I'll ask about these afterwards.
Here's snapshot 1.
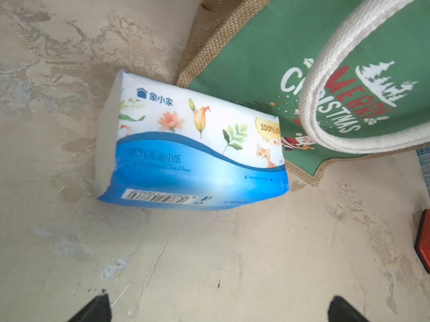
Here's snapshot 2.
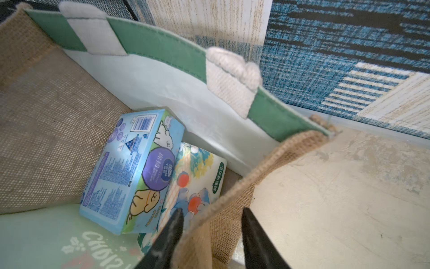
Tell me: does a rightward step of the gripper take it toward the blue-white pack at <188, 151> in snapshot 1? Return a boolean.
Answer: false
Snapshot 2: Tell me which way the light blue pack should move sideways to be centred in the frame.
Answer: right
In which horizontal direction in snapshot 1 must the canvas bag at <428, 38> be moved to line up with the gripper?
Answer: left
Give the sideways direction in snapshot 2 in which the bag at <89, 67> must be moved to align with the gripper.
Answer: right
